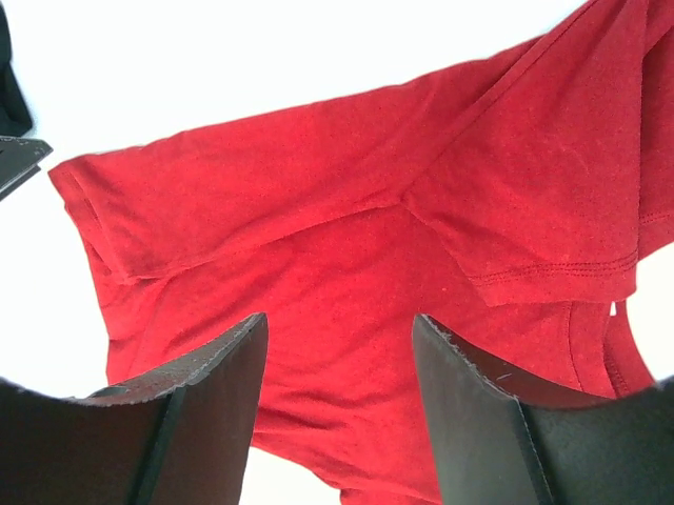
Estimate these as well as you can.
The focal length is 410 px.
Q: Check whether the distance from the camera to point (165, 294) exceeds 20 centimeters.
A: yes
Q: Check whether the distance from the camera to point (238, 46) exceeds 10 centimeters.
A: yes
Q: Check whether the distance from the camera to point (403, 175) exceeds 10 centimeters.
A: yes
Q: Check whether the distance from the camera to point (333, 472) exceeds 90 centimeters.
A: no
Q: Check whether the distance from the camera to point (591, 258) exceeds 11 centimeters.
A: yes
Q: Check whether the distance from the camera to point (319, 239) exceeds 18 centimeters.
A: yes
